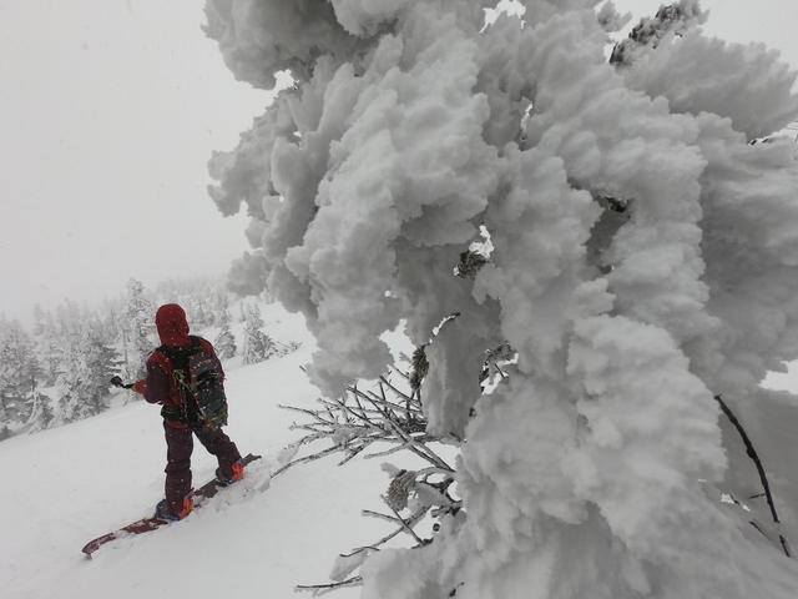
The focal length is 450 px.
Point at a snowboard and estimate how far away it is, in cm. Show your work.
Pixel: (156, 521)
Endpoints: (85, 553), (259, 458)
Size in the image = √((259 - 85)² + (553 - 458)²) = 198 px
True size ≈ 153.2 cm
Distance from the camera = focal length × true size / size in the image = 450 × 153.2 / 198 = 348.2 cm
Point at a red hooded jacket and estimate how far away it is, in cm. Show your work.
Pixel: (163, 365)
Endpoints: (166, 422), (177, 305)
Size in the image = √((177 - 166)² + (422 - 305)²) = 118 px
True size ≈ 80.2 cm
Distance from the camera = focal length × true size / size in the image = 450 × 80.2 / 118 = 305.8 cm
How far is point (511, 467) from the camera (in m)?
1.290
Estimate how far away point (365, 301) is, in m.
1.227
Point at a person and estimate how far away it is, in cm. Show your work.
Pixel: (177, 421)
Endpoints: (165, 306), (190, 511)
Size in the image = √((190 - 165)² + (511 - 306)²) = 207 px
True size ≈ 154.1 cm
Distance from the camera = focal length × true size / size in the image = 450 × 154.1 / 207 = 335.0 cm
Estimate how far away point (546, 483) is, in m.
1.245
